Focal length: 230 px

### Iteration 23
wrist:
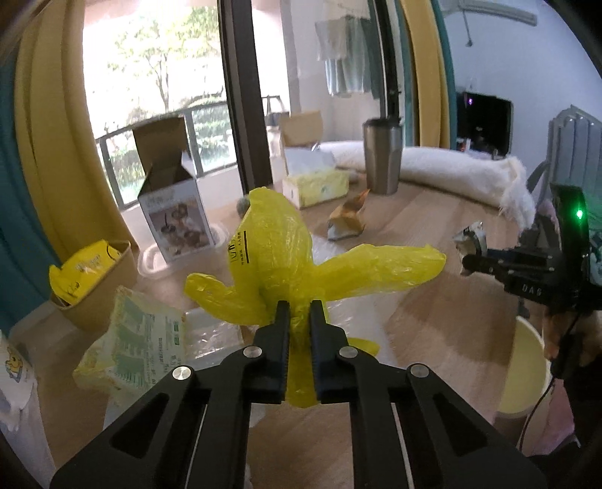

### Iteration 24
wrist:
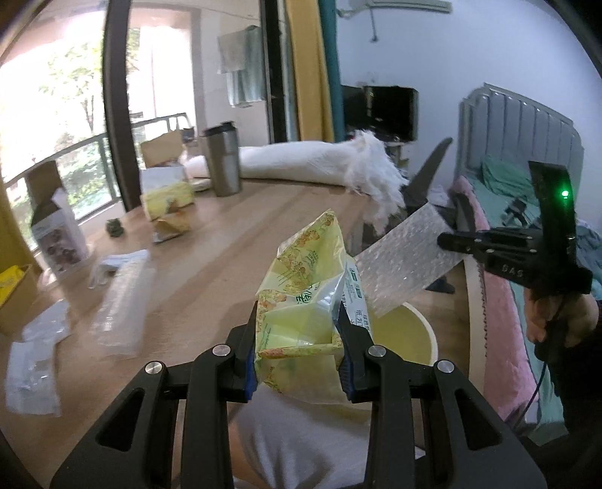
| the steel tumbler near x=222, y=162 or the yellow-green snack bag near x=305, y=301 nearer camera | The yellow-green snack bag |
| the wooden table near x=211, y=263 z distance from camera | 29.7 cm |
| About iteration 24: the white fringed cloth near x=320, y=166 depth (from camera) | 49.0 cm |
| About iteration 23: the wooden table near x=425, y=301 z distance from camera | 22.8 cm |
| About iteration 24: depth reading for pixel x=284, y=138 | 117.4 cm |
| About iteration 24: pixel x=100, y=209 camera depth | 144.9 cm |
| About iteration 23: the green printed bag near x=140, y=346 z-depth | 14.8 cm |
